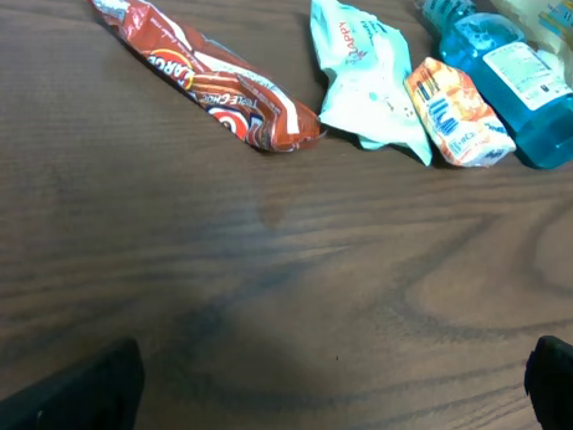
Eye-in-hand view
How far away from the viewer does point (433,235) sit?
23.5 cm

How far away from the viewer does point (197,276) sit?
19.9 cm

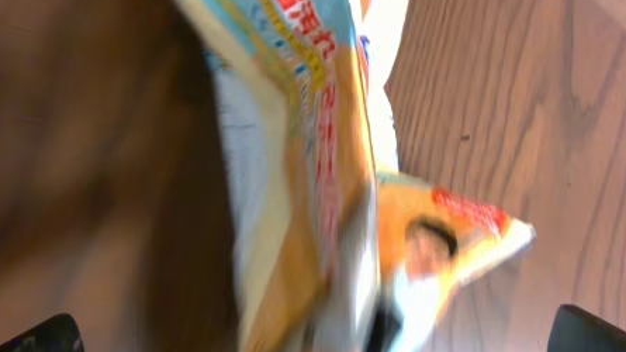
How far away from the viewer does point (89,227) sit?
13.3 cm

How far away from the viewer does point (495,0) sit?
24.1 cm

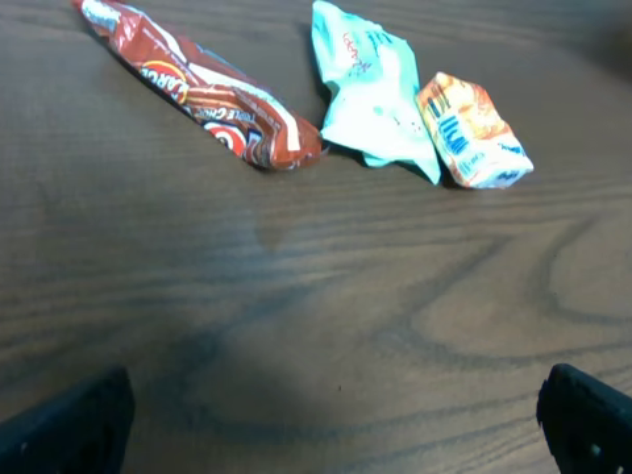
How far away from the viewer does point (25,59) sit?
23.6 cm

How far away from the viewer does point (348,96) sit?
25.0 cm

